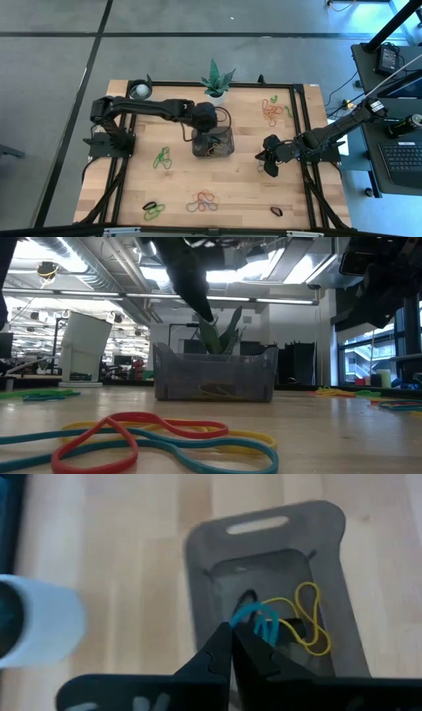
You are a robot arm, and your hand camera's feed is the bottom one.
checking depth order, the surface at (x=37, y=578) or the surface at (x=269, y=669) nearer the camera?
a: the surface at (x=37, y=578)
b: the surface at (x=269, y=669)
b
How far back from the lens is the surface at (x=378, y=578)?
a: 15 centimetres
b: 23 centimetres
c: 6 centimetres
d: 9 centimetres
b
Can you tell me which is farther away, the surface at (x=85, y=650) or the surface at (x=410, y=660)?
a: the surface at (x=85, y=650)
b: the surface at (x=410, y=660)
a
What's the distance from my viewpoint to the surface at (x=272, y=560)?
a: 43 centimetres
b: 25 centimetres
b
Is the gap between the camera and the surface at (x=31, y=614) smaller than 13 centimetres?
a: Yes
b: No
b
